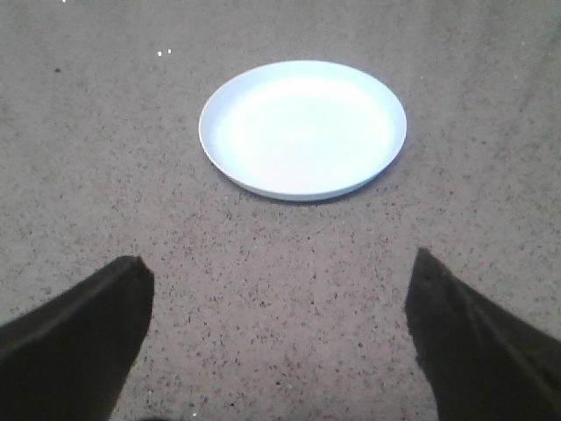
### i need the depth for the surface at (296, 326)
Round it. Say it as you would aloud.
Twenty-eight centimetres.

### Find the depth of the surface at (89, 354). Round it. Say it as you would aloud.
Eight centimetres.

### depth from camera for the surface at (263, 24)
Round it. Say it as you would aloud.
Fifty-four centimetres.

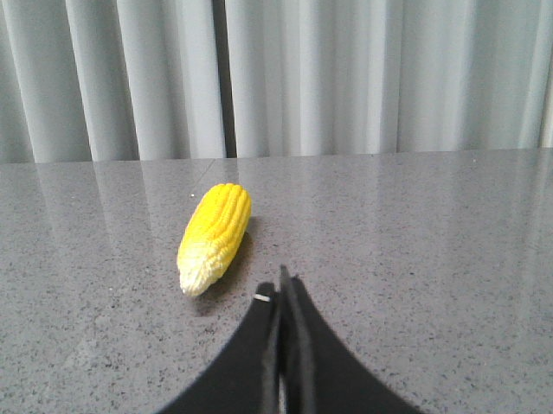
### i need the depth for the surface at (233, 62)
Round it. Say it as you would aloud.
Seventy centimetres.

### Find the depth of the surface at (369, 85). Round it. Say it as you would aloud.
Seventy centimetres.

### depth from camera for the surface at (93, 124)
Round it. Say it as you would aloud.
Seventy-four centimetres.

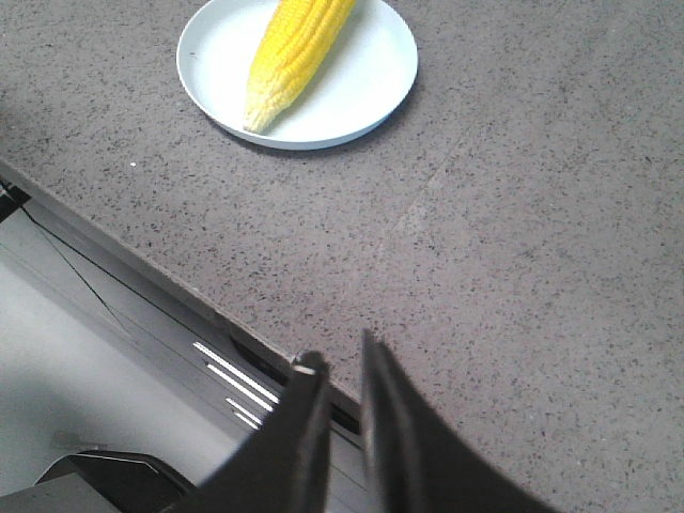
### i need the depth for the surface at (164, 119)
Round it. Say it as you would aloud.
Thirty-nine centimetres.

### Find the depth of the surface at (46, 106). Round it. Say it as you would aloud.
Thirty-nine centimetres.

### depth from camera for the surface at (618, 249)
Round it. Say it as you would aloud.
Thirty-five centimetres.

